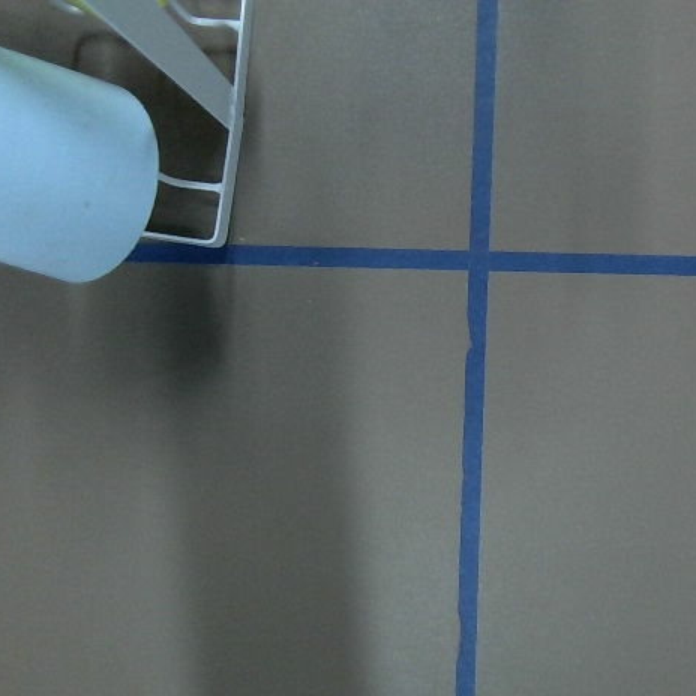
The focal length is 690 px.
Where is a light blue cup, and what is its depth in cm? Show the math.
Pixel: (59, 143)
Edges: (15, 264), (72, 72)
Span in the image = √((72 - 15)² + (264 - 72)²) = 200 px
Physical span ≈ 6.8 cm
Depth = focal length · physical span / span in the image = 690 · 6.8 / 200 = 23.5 cm
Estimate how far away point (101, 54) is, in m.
0.340
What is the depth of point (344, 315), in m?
0.348
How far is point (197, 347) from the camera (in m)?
0.348
